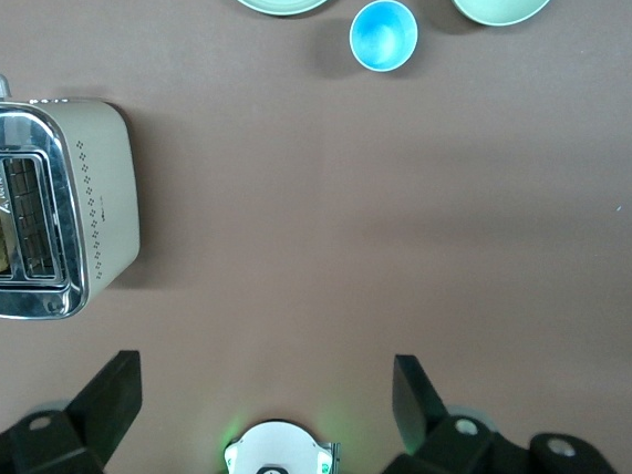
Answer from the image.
The camera sees the toaster at pixel (103, 199) at a depth of 21 in.
Centering the claw on the toaster at pixel (103, 199) means moving it 9 in to the left and 2 in up.
